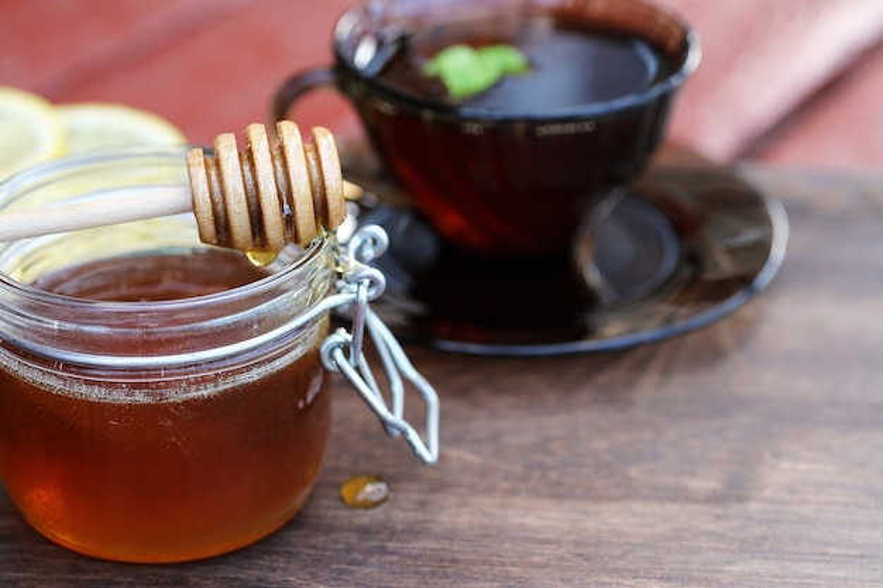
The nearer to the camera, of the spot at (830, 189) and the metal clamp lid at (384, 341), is the metal clamp lid at (384, 341).
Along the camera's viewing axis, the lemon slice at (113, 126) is fifty-seven centimetres out.
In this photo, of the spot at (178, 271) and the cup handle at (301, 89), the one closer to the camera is the spot at (178, 271).
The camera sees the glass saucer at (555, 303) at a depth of fifty-two centimetres.
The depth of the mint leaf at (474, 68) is fifty-two centimetres.
